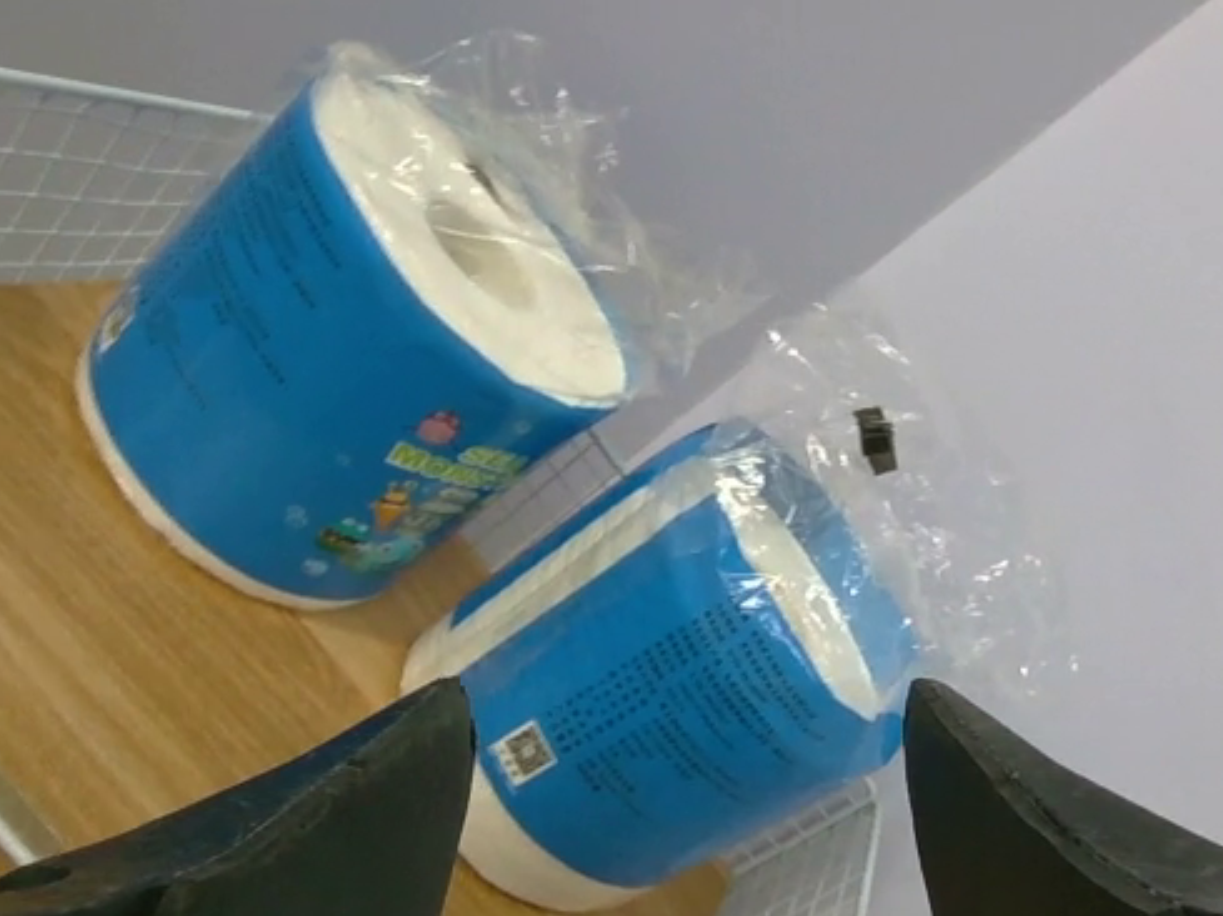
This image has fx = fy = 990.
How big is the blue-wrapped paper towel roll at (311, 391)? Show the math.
Physical size ≈ 12.6 cm
Edge pixels: (168, 535), (513, 190)
Size in the image = sqrt((513 - 168)^2 + (535 - 190)^2) = 488 px
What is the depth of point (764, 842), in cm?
37.3
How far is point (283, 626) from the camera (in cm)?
27.4
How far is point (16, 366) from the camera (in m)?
0.251
